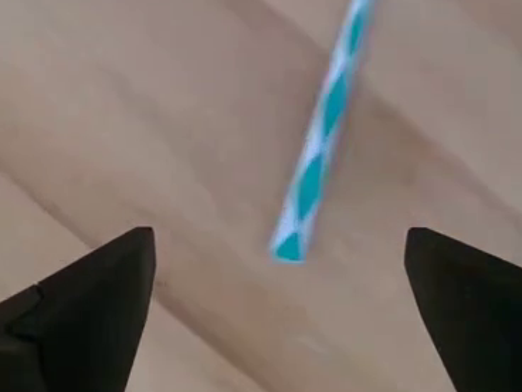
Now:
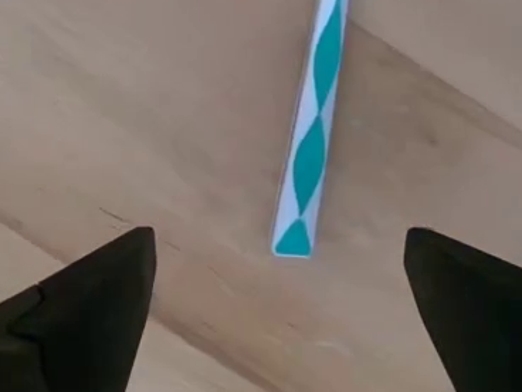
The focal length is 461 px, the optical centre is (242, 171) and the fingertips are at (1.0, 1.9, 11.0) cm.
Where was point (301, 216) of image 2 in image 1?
[298, 228]
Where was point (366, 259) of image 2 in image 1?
[346, 268]
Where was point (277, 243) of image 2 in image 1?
[276, 249]
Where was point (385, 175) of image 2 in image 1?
[367, 203]
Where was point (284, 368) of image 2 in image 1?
[272, 363]
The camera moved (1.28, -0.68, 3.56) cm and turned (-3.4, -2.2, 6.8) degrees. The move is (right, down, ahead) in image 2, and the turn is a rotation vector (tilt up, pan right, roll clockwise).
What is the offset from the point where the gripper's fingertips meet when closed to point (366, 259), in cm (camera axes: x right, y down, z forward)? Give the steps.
Same point in image 1: (346, 268)
Lens distortion: small
Without the rotation = (346, 268) rotated by (3.4, 2.2, -6.8) degrees = (373, 227)
Shift in y = 227 - 259 = -32 px
Pixels from centre = 227 - 171 = 56 px
Depth = (focal length * move down - pixels from centre * move ahead) / shift = (461 * (-0.68) - 56 * 3.56) / (-32) = (-313.48 - 199.36) / (-32) = -512.84 / (-32) = 16.0 cm
Right of the camera = (x - centre x) * depth / focal length = (366 - 242) * 16.0 / 461 = 4.3 cm
Down from the camera = (y - centre y) * depth / focal length = (259 - 171) * 16.0 / 461 = 3.1 cm
Offset = (right, down, depth) - fingertips = (4.3, 3.1, 16.0) - (1.0, 1.9, 11.0) = (3.3, 1.2, 5.0) cm
Between the fingers? no
